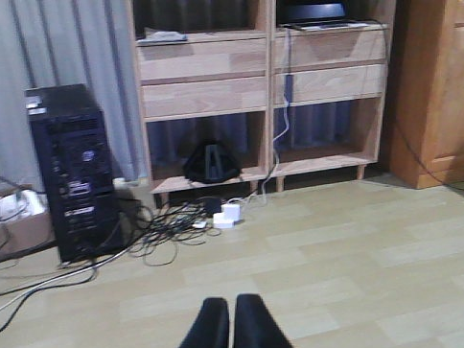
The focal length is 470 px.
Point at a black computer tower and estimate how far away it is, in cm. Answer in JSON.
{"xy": [64, 114], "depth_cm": 165.2}
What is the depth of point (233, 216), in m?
2.116
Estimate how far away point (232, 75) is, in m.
2.040
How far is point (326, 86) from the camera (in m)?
2.182
